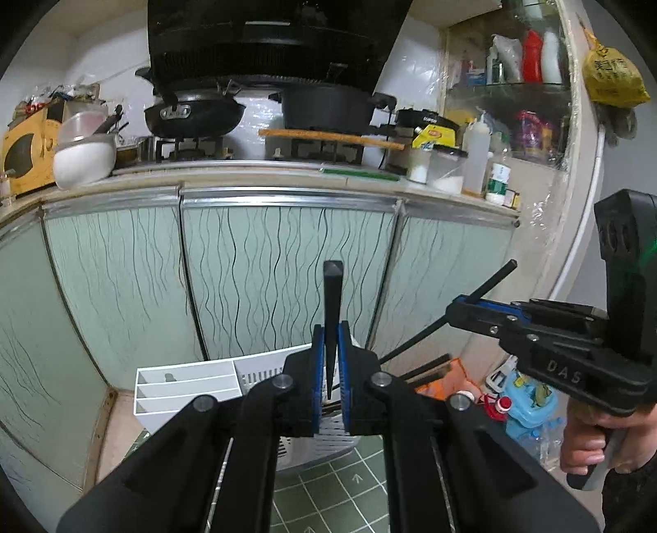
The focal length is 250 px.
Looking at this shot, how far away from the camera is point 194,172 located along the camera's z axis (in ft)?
1.35

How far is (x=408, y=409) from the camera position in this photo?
0.205 feet

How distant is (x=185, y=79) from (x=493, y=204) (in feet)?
3.75

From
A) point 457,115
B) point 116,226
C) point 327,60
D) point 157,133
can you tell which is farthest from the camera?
point 457,115

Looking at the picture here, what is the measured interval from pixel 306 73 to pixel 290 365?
100.4cm

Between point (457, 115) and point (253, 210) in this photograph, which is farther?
point (457, 115)

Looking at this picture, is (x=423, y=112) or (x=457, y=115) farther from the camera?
(x=457, y=115)

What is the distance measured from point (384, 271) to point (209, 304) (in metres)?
0.41

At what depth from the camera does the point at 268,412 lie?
6.2cm

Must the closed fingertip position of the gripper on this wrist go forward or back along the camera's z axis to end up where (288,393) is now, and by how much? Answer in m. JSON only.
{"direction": "back", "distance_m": 0.058}

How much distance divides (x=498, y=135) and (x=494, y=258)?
392mm

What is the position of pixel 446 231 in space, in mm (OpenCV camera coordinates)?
(284, -96, 556)

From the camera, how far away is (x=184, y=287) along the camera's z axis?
1.618 feet

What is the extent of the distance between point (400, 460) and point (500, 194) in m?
0.80

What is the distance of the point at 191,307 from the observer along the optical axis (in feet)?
1.71

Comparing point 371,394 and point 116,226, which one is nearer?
point 371,394

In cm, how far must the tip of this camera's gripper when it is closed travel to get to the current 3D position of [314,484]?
28.3

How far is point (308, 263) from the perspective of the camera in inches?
21.03

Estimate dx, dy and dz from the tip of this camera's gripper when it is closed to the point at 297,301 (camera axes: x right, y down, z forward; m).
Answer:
(-0.070, 0.034, 0.443)

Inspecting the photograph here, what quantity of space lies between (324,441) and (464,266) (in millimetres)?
579

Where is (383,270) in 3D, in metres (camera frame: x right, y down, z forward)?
(0.129, -0.003, 0.579)

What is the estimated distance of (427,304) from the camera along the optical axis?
65.1 cm

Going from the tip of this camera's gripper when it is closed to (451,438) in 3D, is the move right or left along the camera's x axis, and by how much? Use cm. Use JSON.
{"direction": "right", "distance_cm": 3.5}

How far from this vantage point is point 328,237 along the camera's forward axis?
0.52m

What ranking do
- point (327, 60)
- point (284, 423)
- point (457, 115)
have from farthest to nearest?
point (457, 115) → point (327, 60) → point (284, 423)

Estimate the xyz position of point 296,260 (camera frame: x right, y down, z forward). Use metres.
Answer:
(-0.067, -0.022, 0.526)

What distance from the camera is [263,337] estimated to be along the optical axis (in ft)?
1.97
